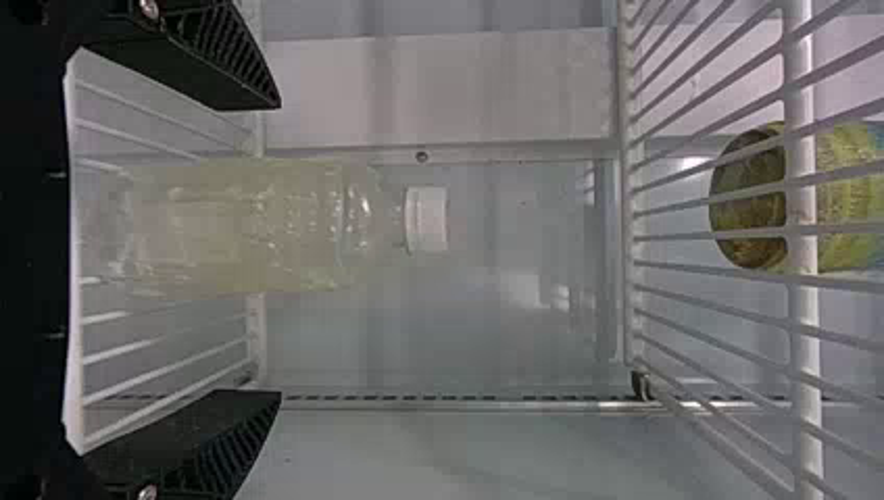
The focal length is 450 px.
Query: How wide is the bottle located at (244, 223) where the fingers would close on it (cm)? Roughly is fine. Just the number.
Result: 6
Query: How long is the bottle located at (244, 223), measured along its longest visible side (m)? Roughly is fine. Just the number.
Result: 0.14
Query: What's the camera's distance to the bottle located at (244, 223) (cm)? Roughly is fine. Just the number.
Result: 19
